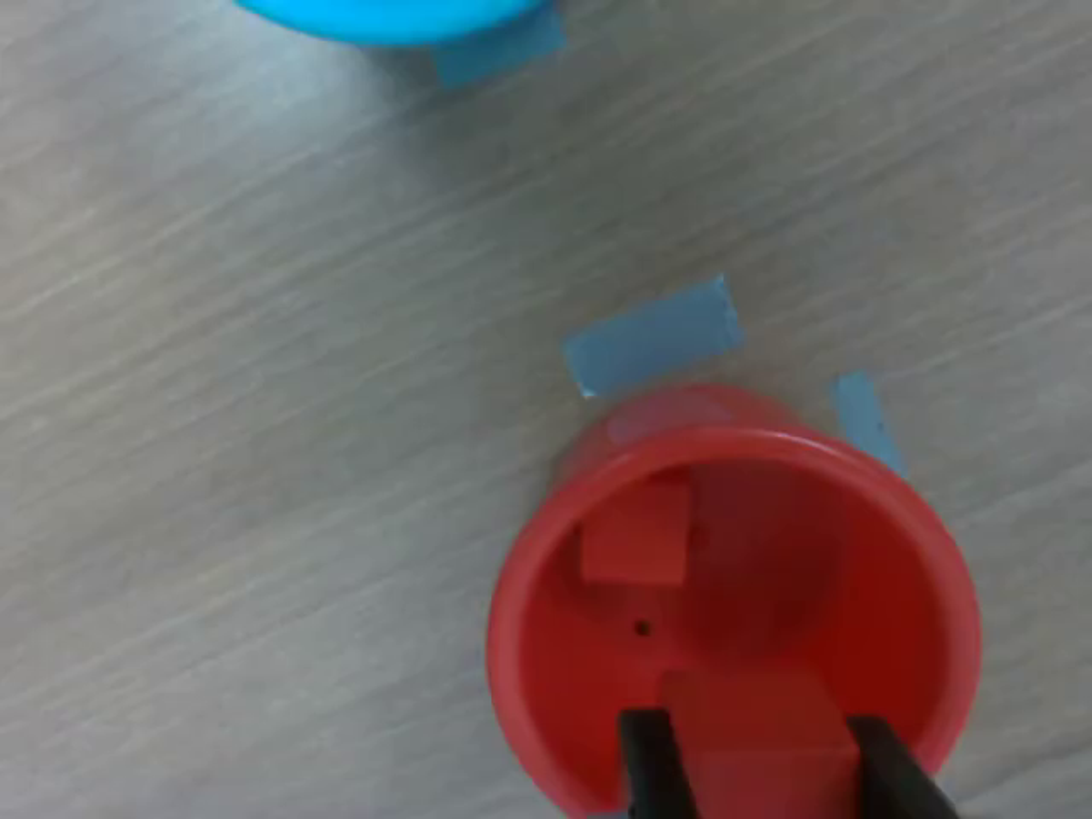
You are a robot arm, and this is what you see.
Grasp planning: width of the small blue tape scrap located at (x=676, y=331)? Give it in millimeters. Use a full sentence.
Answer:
The width of the small blue tape scrap located at (x=676, y=331) is 19 millimeters.
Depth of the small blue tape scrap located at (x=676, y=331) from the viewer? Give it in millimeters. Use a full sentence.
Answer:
The camera's distance to the small blue tape scrap located at (x=676, y=331) comes out to 262 millimeters.
